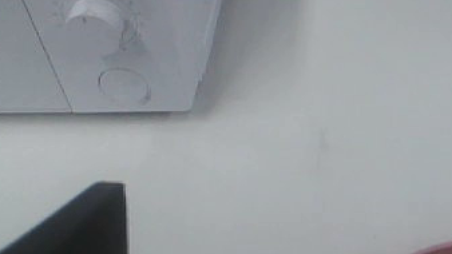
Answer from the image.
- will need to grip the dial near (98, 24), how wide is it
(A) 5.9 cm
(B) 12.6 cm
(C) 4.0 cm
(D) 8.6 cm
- (C)
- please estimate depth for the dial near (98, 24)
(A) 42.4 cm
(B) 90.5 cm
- (A)
